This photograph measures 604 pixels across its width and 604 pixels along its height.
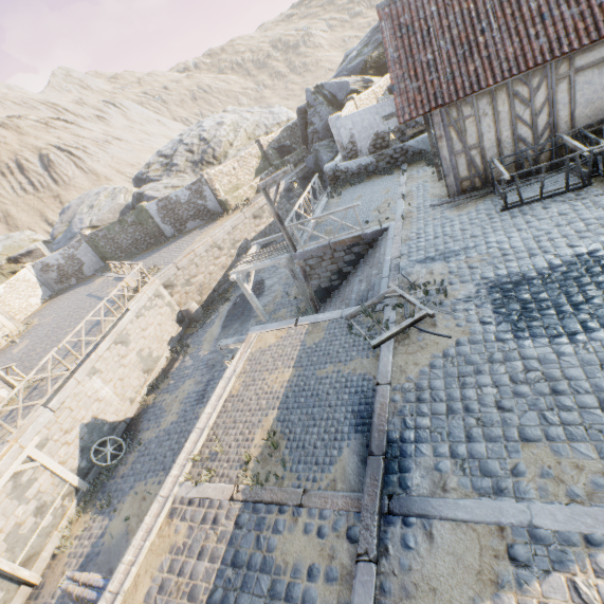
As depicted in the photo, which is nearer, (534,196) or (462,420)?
(462,420)

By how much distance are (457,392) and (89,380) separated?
47.5 feet

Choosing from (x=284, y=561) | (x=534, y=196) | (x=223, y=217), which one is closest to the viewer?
(x=284, y=561)

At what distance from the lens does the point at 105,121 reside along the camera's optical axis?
242 ft

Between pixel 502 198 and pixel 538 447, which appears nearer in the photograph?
pixel 538 447

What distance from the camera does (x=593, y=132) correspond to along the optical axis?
930 cm

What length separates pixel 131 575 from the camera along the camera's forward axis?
566 cm

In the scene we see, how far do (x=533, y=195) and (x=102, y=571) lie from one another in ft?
53.3

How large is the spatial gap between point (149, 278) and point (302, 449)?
16.4m

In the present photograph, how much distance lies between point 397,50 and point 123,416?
17.6 m

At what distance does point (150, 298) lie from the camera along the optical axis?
18907mm

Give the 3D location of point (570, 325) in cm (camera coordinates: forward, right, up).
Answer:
(578, 465, -40)

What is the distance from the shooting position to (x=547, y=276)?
6.88 meters

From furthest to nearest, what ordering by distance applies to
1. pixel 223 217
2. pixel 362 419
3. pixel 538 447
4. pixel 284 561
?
pixel 223 217 → pixel 362 419 → pixel 284 561 → pixel 538 447

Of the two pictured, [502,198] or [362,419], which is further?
[502,198]

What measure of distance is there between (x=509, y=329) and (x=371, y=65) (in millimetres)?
28967

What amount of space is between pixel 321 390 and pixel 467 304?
12.0 feet

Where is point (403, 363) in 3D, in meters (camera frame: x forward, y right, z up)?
(6.75, 2.04, -1.23)

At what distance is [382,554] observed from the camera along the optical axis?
439 cm

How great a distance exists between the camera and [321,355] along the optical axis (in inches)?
318

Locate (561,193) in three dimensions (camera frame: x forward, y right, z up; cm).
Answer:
(883, 684, 287)

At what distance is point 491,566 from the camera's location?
3833 mm

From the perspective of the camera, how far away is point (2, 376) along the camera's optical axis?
14.5 m
